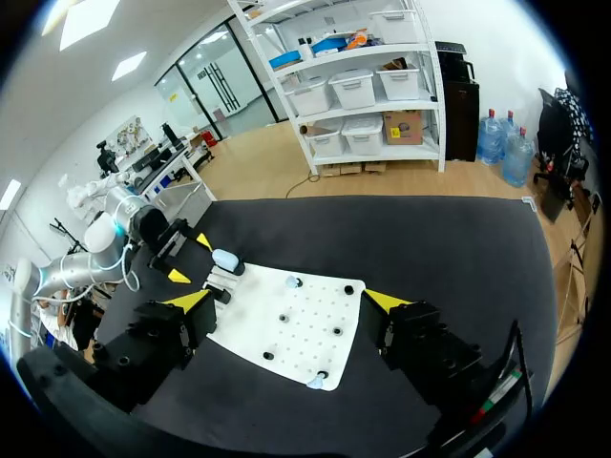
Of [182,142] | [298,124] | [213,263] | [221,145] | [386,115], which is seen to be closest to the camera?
[213,263]

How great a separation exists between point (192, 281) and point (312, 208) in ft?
1.03

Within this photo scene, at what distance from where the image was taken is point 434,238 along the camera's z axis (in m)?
0.26

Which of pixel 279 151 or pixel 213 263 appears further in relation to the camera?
pixel 279 151

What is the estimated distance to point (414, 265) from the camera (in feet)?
0.82

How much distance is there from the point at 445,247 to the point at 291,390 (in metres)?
0.30

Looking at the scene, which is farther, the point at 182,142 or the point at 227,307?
the point at 182,142

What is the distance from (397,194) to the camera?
51.73 inches

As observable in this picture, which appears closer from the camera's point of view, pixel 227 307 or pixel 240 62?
pixel 227 307

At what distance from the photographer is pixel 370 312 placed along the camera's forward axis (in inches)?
3.45

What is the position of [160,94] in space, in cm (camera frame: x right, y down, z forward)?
(-344.5, -333.3, 361.3)

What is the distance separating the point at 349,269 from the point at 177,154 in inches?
79.39

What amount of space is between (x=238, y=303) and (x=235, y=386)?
14.5 cm

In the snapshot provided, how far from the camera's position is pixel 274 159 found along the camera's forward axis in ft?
7.92

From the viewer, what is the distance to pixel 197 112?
3.85 m

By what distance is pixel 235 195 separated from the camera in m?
2.22

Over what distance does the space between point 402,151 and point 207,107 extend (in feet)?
13.62

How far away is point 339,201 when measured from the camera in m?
0.40

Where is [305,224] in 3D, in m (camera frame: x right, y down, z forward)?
(0.025, 0.004, 0.393)

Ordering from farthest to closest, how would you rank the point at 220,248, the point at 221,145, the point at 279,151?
the point at 221,145, the point at 279,151, the point at 220,248

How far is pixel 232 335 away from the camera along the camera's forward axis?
27.6 cm

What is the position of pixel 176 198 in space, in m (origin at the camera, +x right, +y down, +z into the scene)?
(-0.466, -0.095, 0.705)

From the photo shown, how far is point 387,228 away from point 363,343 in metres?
0.19
